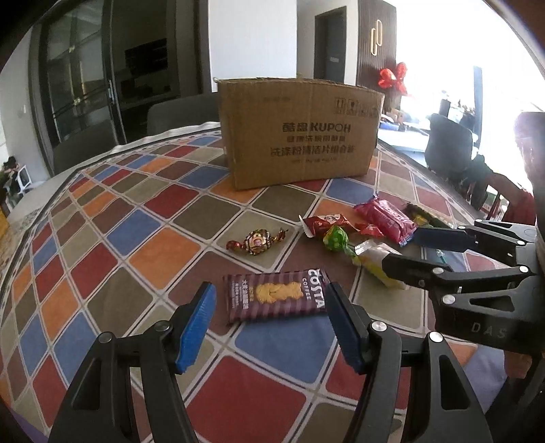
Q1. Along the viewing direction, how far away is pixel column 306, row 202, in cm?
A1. The camera is 27.1 cm from pixel column 306, row 202.

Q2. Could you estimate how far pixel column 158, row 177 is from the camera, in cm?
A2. The depth is 34.2 cm.

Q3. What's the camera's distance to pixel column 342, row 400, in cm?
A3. 10.3 cm from the camera.

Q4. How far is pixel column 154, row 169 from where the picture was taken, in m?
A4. The depth is 0.368 m.

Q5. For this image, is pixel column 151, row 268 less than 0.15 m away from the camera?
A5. No

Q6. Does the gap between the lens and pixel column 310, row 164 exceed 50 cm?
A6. No

